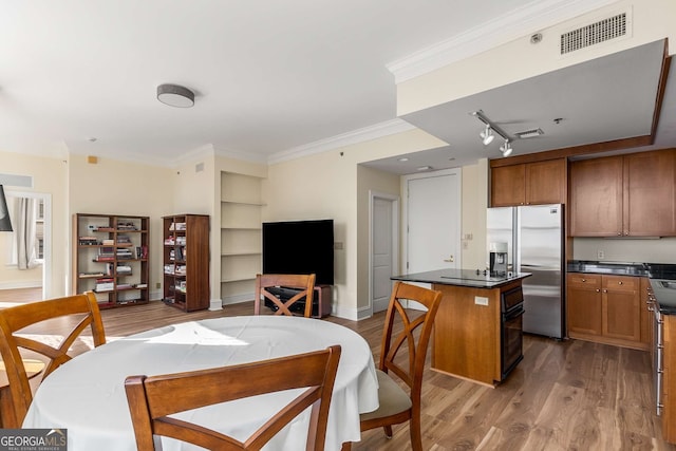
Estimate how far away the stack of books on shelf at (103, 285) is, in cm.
593.8
